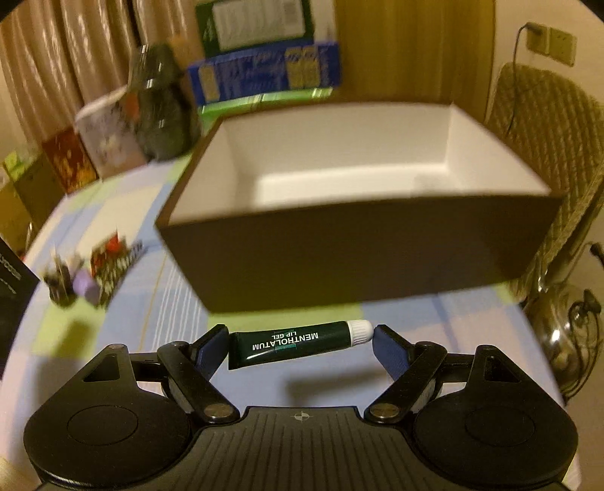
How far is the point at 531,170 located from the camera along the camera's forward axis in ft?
0.643

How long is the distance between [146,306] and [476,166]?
1.442 feet

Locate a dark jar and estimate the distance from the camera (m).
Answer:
(162,106), 0.438 m

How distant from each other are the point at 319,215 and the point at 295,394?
13.9 centimetres

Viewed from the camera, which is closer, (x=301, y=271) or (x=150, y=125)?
(x=301, y=271)

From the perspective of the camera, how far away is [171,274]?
0.314 meters

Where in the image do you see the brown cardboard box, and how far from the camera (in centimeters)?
(359, 249), 20.1 centimeters

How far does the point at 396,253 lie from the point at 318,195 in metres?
0.196

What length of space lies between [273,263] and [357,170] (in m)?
0.261

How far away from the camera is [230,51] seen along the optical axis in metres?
0.383

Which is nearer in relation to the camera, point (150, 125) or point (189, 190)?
point (189, 190)

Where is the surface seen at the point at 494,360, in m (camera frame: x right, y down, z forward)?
(0.063, 0.032, 0.072)

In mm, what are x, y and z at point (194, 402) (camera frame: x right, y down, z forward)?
(-26, 35, 60)

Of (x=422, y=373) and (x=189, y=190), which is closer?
(x=422, y=373)

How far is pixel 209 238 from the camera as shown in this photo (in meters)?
0.189

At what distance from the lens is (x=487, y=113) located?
2.178 feet

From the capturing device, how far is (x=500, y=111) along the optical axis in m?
0.541

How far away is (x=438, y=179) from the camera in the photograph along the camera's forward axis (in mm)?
373

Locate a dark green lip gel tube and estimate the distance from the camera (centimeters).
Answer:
(291, 344), 12.9 centimeters

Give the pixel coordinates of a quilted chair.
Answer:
(547, 125)

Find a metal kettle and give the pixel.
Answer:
(559, 325)

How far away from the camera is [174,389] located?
0.071 meters
